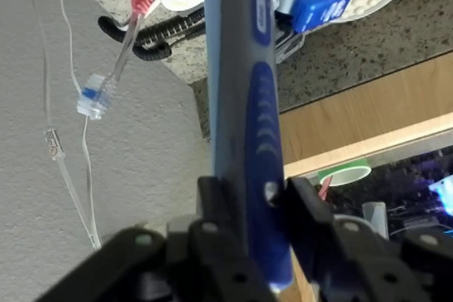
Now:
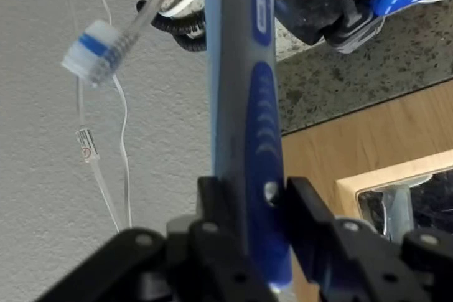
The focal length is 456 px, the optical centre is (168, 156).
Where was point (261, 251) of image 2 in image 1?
on the gripper
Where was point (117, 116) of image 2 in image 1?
[81, 119]
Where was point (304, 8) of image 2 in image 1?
hidden
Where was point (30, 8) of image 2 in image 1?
out of view
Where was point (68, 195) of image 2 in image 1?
[36, 191]
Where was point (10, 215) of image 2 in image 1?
out of view
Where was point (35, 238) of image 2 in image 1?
[4, 232]
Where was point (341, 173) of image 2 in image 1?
hidden
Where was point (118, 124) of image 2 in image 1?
[82, 126]
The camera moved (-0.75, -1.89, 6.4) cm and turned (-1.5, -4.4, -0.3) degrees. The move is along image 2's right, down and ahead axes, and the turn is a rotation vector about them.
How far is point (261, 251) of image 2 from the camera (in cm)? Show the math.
In image 1: it moves with the camera, so can't triangulate
Depth by eye: about 14.9 cm
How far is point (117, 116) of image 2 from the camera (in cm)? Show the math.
In image 1: (81, 119)
Lens distortion: small
Without the rotation = (81, 119) rotated by (1.5, 4.4, 0.3) degrees = (117, 107)
Shift in y = 107 - 116 = -9 px, too small to triangulate
Depth by eye: about 58.6 cm
